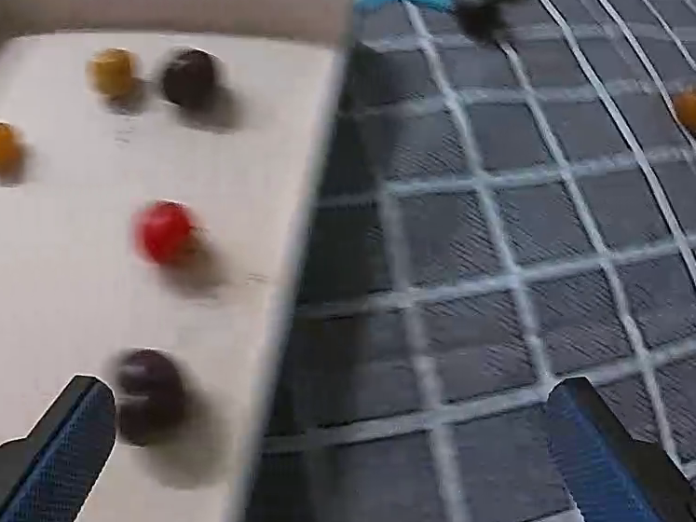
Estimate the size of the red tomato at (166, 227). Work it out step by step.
Actual size ≈ 2.1 cm
Opposite edges: (166, 201), (166, 265)
Size in pixels = 265 - 201 = 64 px
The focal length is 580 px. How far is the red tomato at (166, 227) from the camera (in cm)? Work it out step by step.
Depth = focal length * actual size / size in pixels = 580 * 2.1 / 64 = 19.0 cm
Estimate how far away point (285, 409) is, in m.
0.17
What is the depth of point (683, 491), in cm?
6.7
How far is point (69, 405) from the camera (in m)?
0.09
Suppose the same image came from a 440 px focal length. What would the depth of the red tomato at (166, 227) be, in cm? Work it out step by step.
Depth = focal length * actual size / size in pixels = 440 * 2.1 / 64 = 14.4 cm
